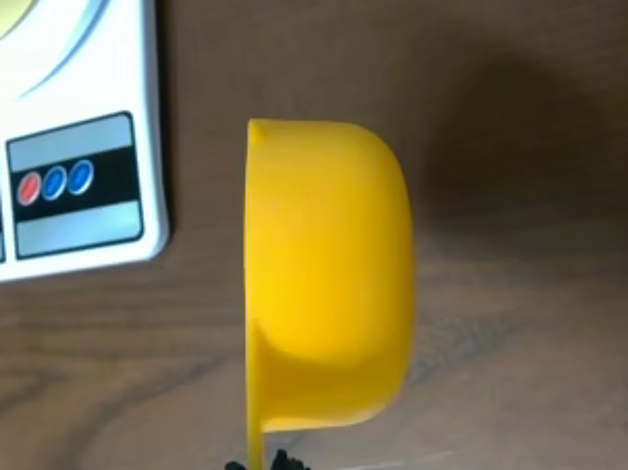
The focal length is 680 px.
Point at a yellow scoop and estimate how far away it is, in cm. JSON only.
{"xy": [327, 231], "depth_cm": 10.0}
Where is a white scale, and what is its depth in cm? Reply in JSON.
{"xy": [23, 169], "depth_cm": 30.1}
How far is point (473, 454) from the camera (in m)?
0.233
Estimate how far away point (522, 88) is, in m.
0.242
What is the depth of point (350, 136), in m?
0.112
